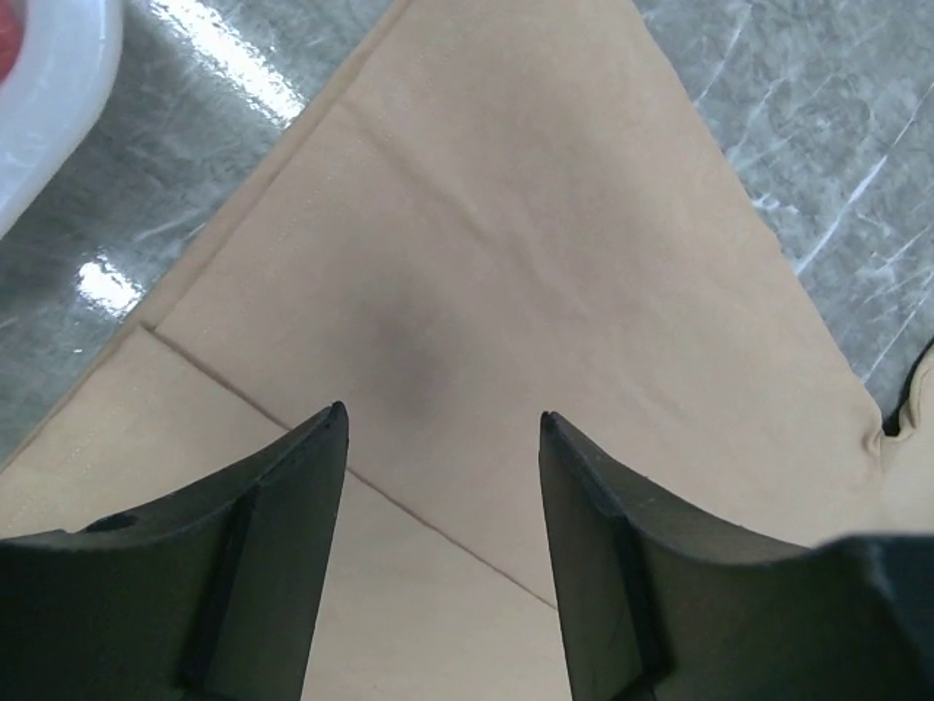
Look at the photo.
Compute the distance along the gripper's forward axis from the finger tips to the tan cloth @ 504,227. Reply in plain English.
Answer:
4.8 in forward.
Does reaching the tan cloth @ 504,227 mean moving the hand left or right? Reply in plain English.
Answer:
Right.
